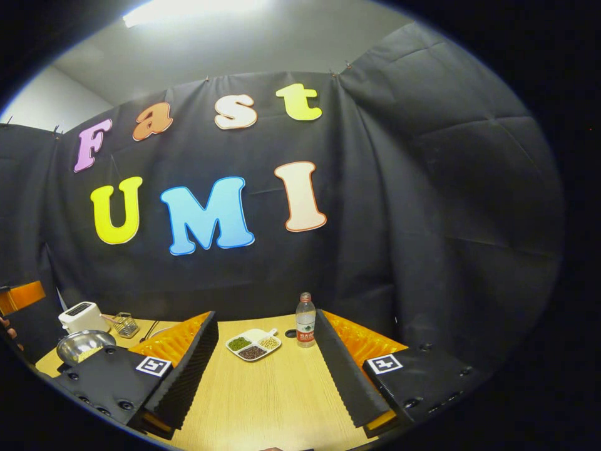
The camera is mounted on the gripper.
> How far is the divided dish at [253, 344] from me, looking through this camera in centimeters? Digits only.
53.3
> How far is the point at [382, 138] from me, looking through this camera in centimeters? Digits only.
74.4
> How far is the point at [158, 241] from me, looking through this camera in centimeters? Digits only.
67.1
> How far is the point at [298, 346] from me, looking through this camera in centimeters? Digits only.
53.3
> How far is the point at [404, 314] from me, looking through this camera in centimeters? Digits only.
60.9
